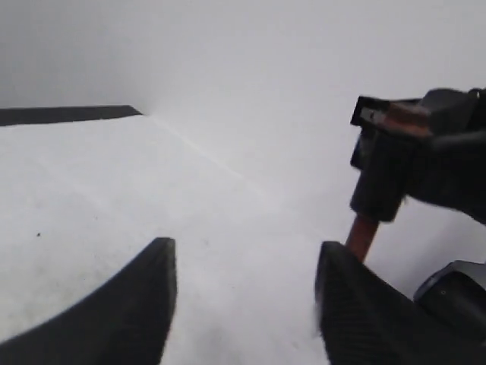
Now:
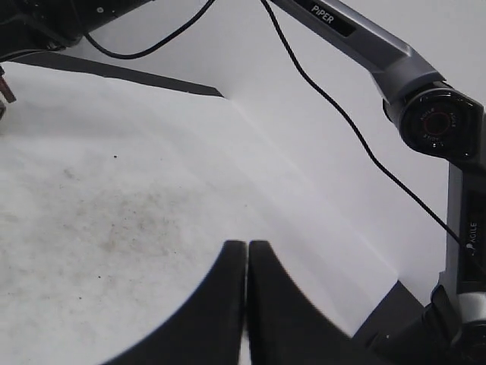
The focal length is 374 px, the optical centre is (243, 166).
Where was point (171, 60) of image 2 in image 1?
[69, 82]
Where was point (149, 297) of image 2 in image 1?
out of view
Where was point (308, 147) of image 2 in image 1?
[249, 152]
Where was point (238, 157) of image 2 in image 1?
[180, 184]
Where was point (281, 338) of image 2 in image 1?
on the gripper
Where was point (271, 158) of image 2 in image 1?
[213, 173]
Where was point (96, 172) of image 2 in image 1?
[21, 267]
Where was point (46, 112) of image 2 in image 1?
out of view
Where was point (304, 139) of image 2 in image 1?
[242, 145]
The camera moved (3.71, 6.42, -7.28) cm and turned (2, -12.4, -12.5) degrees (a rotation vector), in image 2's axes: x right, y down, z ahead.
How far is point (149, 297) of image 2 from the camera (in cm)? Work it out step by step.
In image 1: out of view, so can't triangulate
Depth: about 38.0 cm
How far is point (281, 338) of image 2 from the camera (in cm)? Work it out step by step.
In image 1: it moves with the camera, so can't triangulate
Depth: about 6.6 cm
